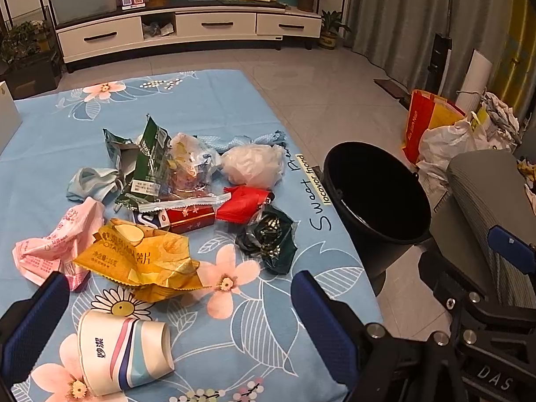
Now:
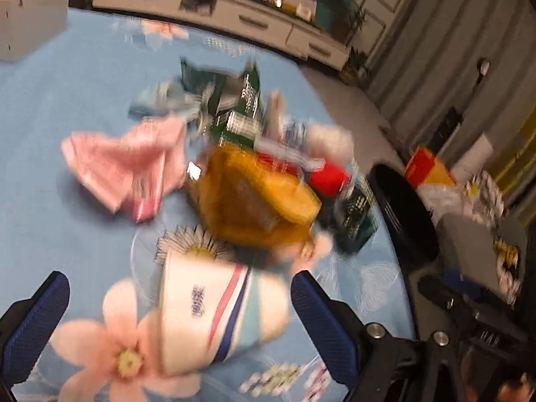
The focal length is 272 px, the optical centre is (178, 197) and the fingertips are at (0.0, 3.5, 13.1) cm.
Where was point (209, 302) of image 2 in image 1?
[107, 348]
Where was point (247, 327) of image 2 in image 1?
[136, 364]
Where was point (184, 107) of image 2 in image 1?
[102, 181]
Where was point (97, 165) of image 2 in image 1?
[29, 266]
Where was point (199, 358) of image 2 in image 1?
[110, 386]
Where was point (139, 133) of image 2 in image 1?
[64, 223]
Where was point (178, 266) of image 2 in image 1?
[86, 325]
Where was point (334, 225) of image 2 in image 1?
[258, 249]
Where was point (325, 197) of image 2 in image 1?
[241, 225]
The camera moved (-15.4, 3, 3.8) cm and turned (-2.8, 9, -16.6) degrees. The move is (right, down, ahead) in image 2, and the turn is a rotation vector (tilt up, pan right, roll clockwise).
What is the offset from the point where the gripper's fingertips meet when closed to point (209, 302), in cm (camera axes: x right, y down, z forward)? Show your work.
Match in image 1: (107, 348)
Lens distortion: too large to triangulate
Depth ≈ 16.9 cm
Right of the camera ≈ 2.0 cm
Down from the camera ≈ 6.9 cm
Offset = (right, down, depth) - fingertips = (2.0, 6.9, 16.9) - (0.0, 3.5, 13.1) = (2.0, 3.4, 3.8) cm
Between the fingers? no
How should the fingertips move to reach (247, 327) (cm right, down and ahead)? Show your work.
Match in image 1: (136, 364)
Lens distortion: too large to triangulate
Depth ≈ 16.3 cm
Right of the camera ≈ 4.6 cm
Down from the camera ≈ 8.7 cm
Offset = (right, down, depth) - fingertips = (4.6, 8.7, 16.3) - (0.0, 3.5, 13.1) = (4.6, 5.2, 3.2) cm
Between the fingers? no
